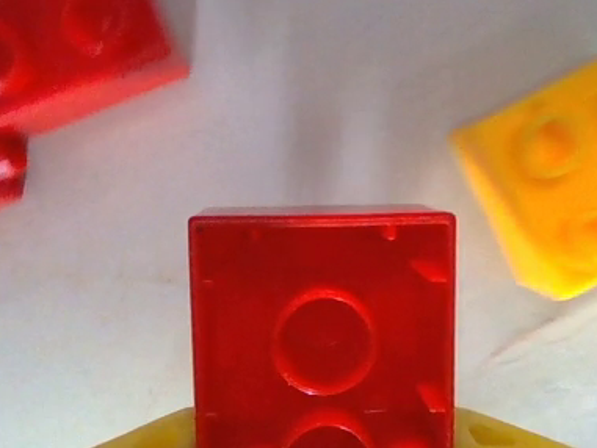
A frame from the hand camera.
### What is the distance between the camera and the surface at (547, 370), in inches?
4.5 inches

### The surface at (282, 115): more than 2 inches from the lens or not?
Yes

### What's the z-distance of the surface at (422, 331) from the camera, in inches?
2.6 inches

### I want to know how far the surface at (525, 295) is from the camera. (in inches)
4.5 inches

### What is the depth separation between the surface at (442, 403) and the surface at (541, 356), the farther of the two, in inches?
1.9 inches

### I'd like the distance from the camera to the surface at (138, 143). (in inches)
4.4 inches

